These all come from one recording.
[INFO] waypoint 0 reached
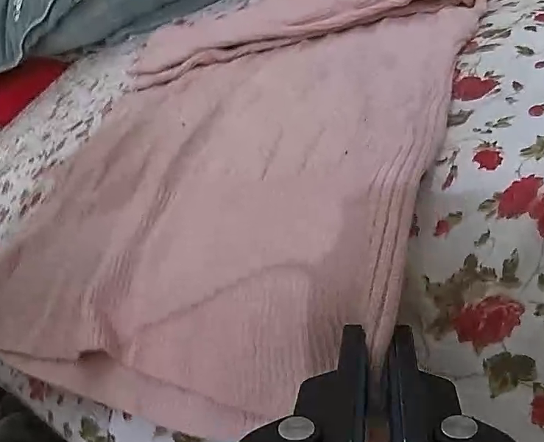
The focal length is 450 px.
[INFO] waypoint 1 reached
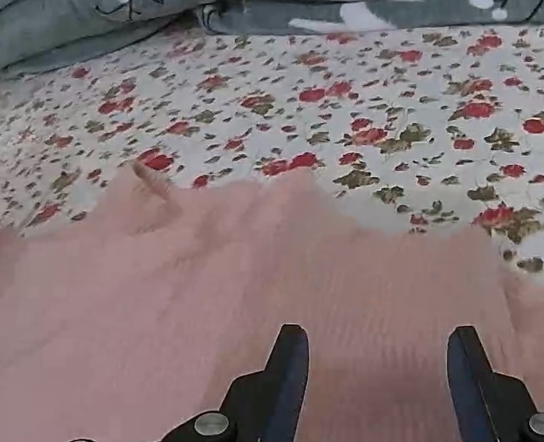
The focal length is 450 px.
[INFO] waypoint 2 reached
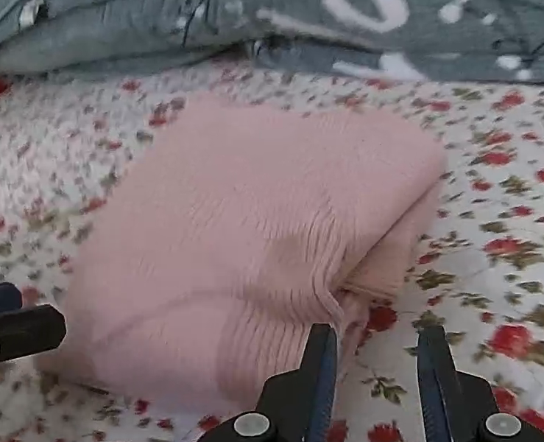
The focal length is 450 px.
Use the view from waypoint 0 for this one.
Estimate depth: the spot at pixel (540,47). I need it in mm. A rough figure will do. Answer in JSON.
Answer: {"answer_mm": 202}
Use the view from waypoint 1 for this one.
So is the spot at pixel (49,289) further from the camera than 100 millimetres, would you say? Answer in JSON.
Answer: {"answer": true}
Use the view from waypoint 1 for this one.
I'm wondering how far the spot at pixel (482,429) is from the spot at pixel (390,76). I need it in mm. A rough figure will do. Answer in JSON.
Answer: {"answer_mm": 319}
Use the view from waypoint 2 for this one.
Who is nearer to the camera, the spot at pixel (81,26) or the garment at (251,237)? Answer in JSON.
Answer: {"answer": "garment at (251,237)"}
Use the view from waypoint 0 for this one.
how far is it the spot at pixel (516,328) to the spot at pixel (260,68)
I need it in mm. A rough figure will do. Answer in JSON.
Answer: {"answer_mm": 277}
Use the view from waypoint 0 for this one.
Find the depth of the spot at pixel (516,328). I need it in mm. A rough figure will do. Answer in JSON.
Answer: {"answer_mm": 123}
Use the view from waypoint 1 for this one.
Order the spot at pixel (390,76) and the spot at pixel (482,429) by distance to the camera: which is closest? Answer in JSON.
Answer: {"answer": "spot at pixel (482,429)"}
